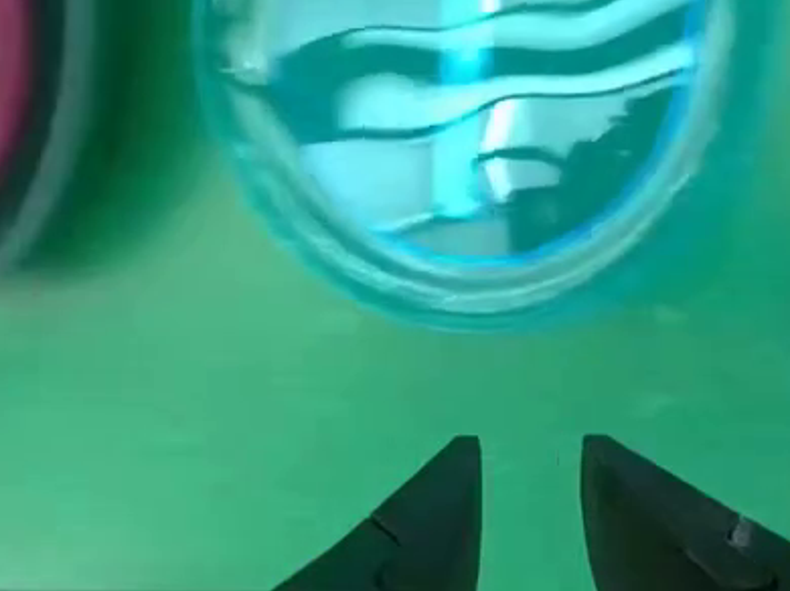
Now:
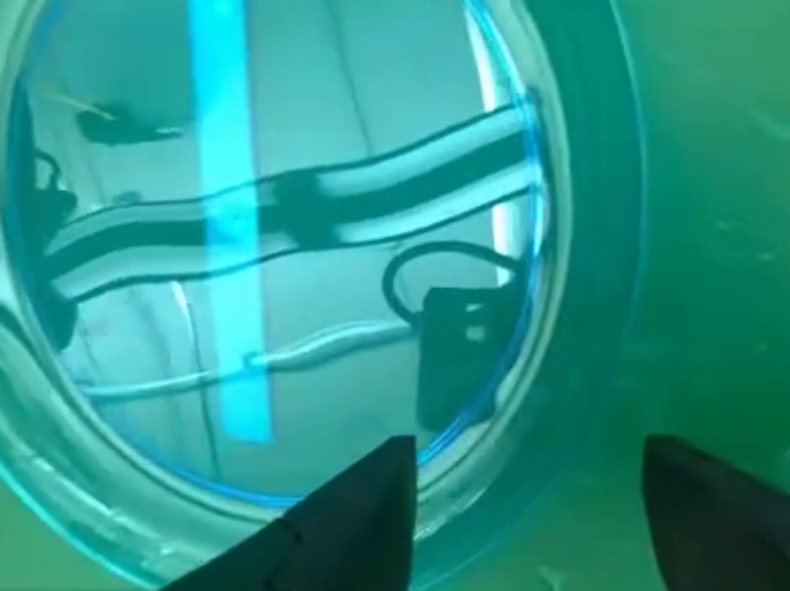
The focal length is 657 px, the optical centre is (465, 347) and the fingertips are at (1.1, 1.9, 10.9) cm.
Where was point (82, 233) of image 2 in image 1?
[344, 47]
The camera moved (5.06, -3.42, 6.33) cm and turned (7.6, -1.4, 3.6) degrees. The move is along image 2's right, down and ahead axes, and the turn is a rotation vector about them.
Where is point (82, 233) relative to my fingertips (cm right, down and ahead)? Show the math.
Same point in image 1: (344, 47)
Lens distortion: small
With the camera's turn undone = (344, 47) rotated by (-7.6, 1.4, -3.6) degrees = (351, 155)
Parallax in x = 351 - 82 = 269 px
Pixels from centre = 351 - 465 = -114 px
Depth = (focal length · move right - pixels from centre · move ahead) / parallax = (657 · 5.06 - (-114) · 6.33) / 269 = (3324.42 - (-721.62)) / 269 = 4046.04 / 269 = 15.0 cm
Right of the camera ≈ -8.9 cm
Down from the camera ≈ -2.6 cm
From the fingertips = (right, down, depth) - fingertips = (-8.9, -2.6, 15.0) - (1.1, 1.9, 10.9) = (-10.0, -4.5, 4.1) cm
If I closed now, would that point be between the fingertips? no
